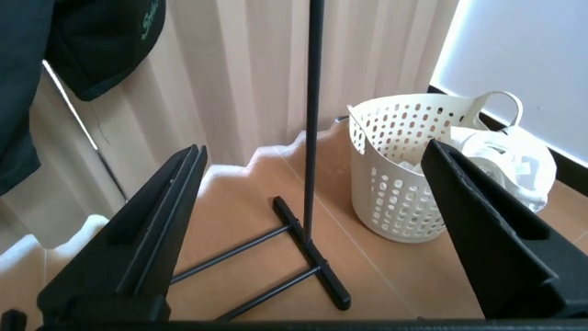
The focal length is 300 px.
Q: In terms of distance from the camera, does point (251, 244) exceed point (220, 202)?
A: No.
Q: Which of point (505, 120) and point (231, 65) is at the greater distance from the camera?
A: Point (505, 120).
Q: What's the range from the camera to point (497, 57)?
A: Approximately 115.1 cm.
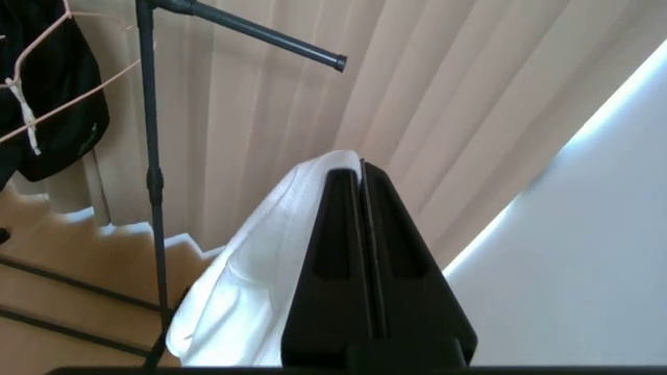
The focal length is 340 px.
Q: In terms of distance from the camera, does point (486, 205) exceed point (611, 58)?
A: Yes.
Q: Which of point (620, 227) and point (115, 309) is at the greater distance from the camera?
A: Point (115, 309).
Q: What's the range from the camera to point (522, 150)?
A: Approximately 97.1 cm.
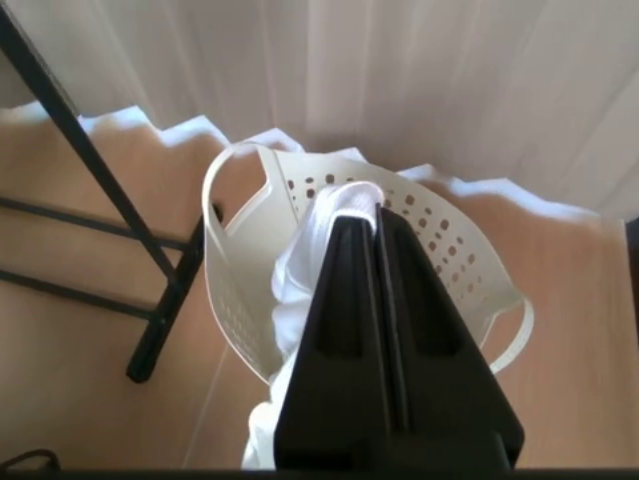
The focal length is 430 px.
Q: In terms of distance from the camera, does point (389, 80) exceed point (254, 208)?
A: Yes.
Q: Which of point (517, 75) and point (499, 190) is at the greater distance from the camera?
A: Point (499, 190).
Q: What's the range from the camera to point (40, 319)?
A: Approximately 87.3 cm.
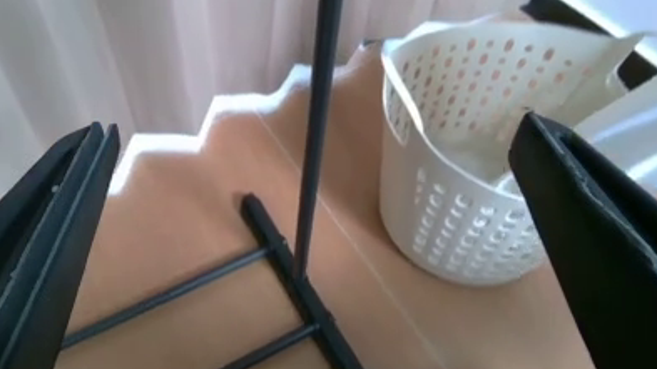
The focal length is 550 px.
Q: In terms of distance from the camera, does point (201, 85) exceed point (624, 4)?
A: No.
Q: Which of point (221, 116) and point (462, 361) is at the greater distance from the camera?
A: Point (221, 116).
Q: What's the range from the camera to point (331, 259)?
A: Approximately 102.3 cm.
